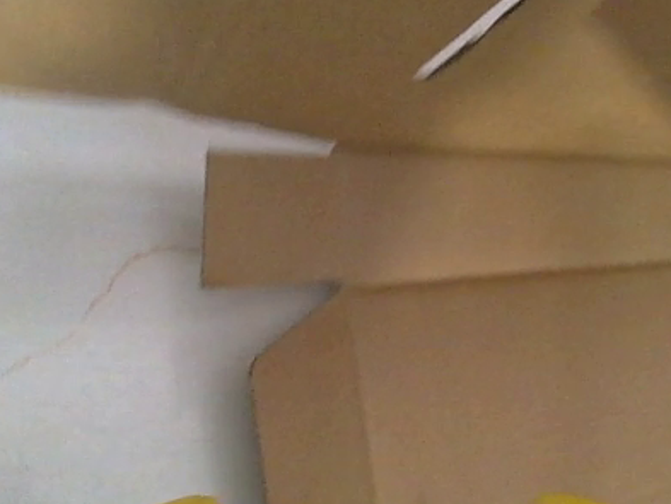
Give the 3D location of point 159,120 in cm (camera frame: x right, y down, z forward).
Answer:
(-6.4, -4.8, 24.9)

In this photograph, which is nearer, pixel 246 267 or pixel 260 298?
pixel 246 267

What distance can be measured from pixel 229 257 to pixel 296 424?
6.6 centimetres

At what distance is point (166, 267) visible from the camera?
232 millimetres

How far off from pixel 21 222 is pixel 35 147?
2.7cm

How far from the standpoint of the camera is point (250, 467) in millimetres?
222

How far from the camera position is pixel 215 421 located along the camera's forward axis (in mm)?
223

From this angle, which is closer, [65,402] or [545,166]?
[65,402]

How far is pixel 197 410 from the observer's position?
0.221m

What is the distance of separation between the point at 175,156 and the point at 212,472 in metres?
0.112

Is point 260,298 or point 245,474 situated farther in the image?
point 260,298

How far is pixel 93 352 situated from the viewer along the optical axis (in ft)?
0.698

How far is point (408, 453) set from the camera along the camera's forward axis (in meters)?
0.250

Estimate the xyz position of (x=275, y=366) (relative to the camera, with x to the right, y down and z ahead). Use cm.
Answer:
(-2.1, 4.0, 23.3)

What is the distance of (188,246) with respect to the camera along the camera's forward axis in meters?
0.238

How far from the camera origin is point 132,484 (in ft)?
0.673

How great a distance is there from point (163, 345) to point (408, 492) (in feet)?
0.343

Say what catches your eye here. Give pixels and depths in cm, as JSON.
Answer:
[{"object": "box", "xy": [552, 385], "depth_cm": 29.2}]
